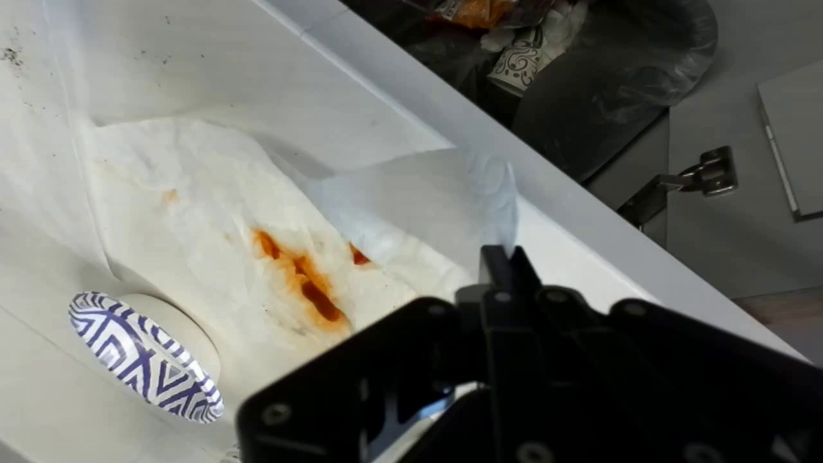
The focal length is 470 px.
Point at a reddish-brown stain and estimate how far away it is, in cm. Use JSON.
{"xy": [307, 281], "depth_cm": 28.8}
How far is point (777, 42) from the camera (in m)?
0.40
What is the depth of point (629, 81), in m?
0.46
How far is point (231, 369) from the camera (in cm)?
41.6
